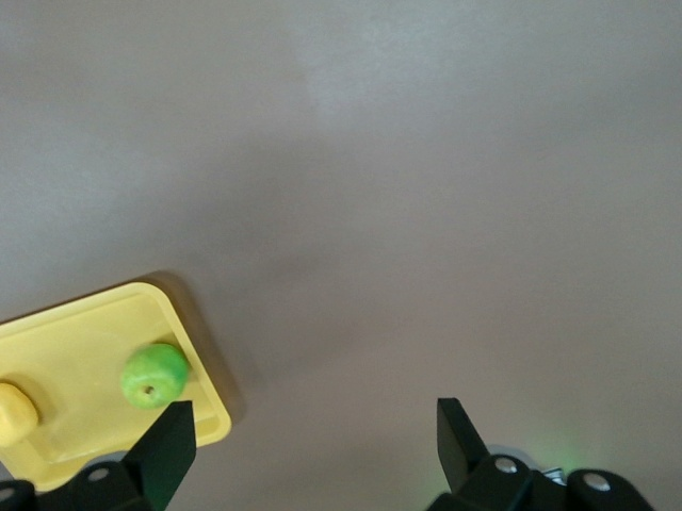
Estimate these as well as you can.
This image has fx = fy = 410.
Q1. What is the lateral distance, with direction, from the gripper tips to the apple?
A1. 22.2 cm to the left

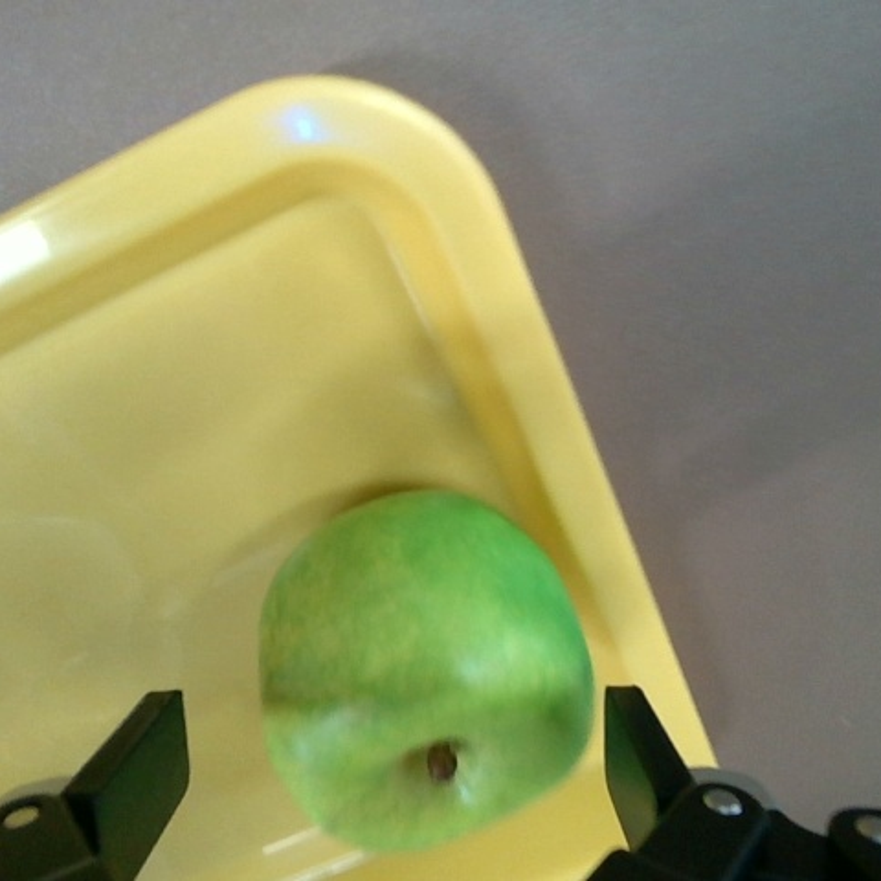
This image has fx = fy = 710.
Q2. What is the lateral distance, with direction, from the gripper tips to the green apple?
A2. 0.7 cm to the right

